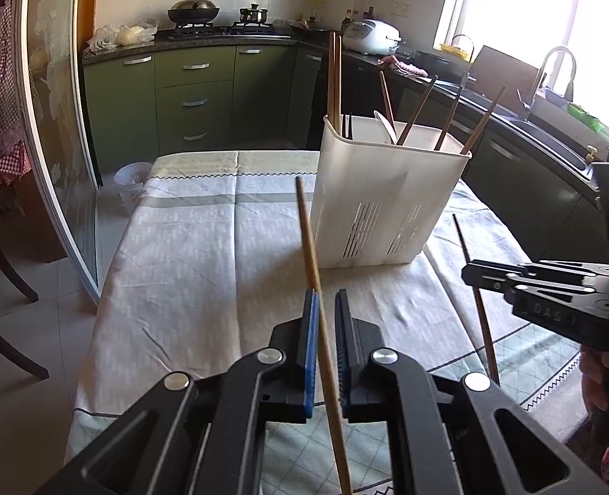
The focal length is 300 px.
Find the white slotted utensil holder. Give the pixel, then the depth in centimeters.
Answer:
(385, 200), 26.9 centimeters

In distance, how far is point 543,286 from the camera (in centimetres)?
14.4

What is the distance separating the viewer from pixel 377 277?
0.331 metres

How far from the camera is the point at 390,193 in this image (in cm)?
26.3

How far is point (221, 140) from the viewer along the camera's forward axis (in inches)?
68.54

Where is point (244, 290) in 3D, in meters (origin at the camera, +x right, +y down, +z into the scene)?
(-0.061, 0.044, 0.297)

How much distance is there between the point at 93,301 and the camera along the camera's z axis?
96.3 cm

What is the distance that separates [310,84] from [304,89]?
0.072m

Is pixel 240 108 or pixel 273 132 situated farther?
pixel 273 132

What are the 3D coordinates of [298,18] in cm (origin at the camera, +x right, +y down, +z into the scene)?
(-8.0, -176.6, 180.5)

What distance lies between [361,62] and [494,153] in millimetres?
742

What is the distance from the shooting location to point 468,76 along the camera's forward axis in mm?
1150

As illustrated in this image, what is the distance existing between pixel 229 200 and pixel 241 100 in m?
1.491

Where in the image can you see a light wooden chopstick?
(311, 248)

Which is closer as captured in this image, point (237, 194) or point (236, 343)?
point (236, 343)

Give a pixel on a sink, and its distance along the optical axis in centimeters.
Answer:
[552,141], 85.4 centimeters

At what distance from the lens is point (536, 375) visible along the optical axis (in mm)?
243

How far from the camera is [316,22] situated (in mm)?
1666

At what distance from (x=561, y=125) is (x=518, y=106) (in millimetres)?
255

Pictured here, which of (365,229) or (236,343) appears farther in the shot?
(365,229)
